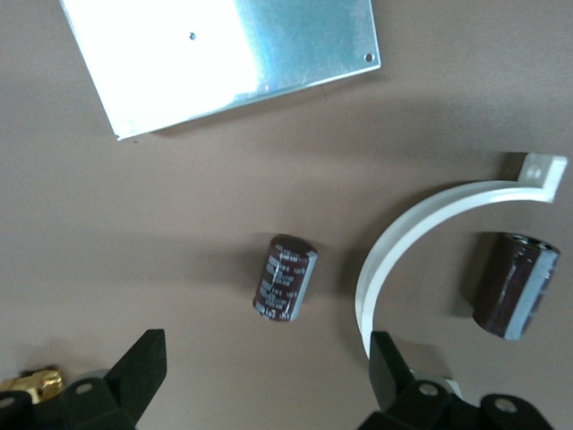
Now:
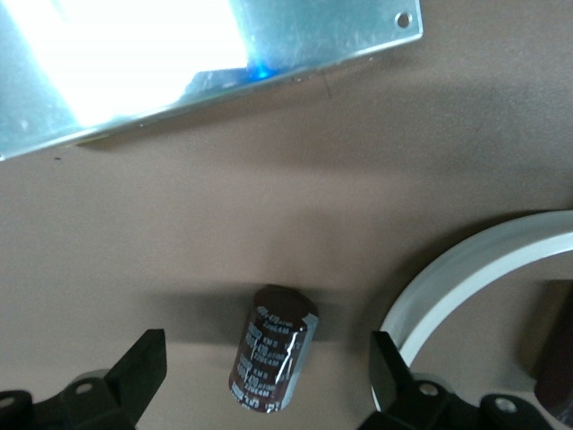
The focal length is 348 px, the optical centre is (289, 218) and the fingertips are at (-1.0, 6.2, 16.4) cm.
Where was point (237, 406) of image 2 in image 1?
[259, 319]
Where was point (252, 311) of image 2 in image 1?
[271, 249]
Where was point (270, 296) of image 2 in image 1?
[283, 239]
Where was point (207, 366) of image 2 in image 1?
[236, 298]
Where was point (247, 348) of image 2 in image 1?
[267, 274]
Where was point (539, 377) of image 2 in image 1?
[476, 305]
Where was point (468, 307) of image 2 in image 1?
[422, 248]
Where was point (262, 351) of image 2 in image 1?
[278, 275]
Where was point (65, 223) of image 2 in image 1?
[137, 188]
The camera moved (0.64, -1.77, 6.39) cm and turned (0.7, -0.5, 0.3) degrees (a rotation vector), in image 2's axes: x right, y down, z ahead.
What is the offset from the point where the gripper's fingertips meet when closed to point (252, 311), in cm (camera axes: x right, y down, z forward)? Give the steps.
Same point in image 1: (271, 249)
Lens distortion: small
Corrected for the turn = (271, 249) rotated by (-0.7, 0.5, -0.3) degrees = (274, 253)
Shift in y = 253 − 311 = -58 px
Pixels from centre = 253 − 218 = 35 px
Depth = (focal length × move down − pixels from centre × move ahead) ÷ shift = (348 × (-1.77) − 35 × 6.39) ÷ (-58) = (-615.96 − 223.65) ÷ (-58) = -839.61 ÷ (-58) = 14.5 cm
Right of the camera = (x − centre x) × depth ÷ focal length = (252 − 289) × 14.5 ÷ 348 = -1.5 cm
Down from the camera = (y − centre y) × depth ÷ focal length = (311 − 218) × 14.5 ÷ 348 = 3.9 cm
Offset = (right, down, depth) − fingertips = (-1.5, 3.9, 14.5) − (-1.0, 6.2, 16.4) = (-0.5, -2.3, -1.9) cm
Would the fingertips close on that exact spot? no
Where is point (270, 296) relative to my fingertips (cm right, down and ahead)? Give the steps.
Same point in image 1: (283, 239)
Lens distortion: small
Corrected for the turn = (283, 239) rotated by (-0.7, 0.5, -0.3) degrees = (286, 243)
Shift in y = 243 − 296 = -53 px
Pixels from centre = 243 − 218 = 25 px
Depth = (focal length × move down − pixels from centre × move ahead) ÷ shift = (348 × (-1.77) − 25 × 6.39) ÷ (-53) = (-615.96 − 159.75) ÷ (-53) = -775.71 ÷ (-53) = 14.6 cm
Right of the camera = (x − centre x) × depth ÷ focal length = (270 − 289) × 14.6 ÷ 348 = -0.8 cm
Down from the camera = (y − centre y) × depth ÷ focal length = (296 − 218) × 14.6 ÷ 348 = 3.3 cm
Offset = (right, down, depth) − fingertips = (-0.8, 3.3, 14.6) − (-1.0, 6.2, 16.4) = (0.2, -2.9, -1.8) cm
Would the fingertips close on that exact spot? no
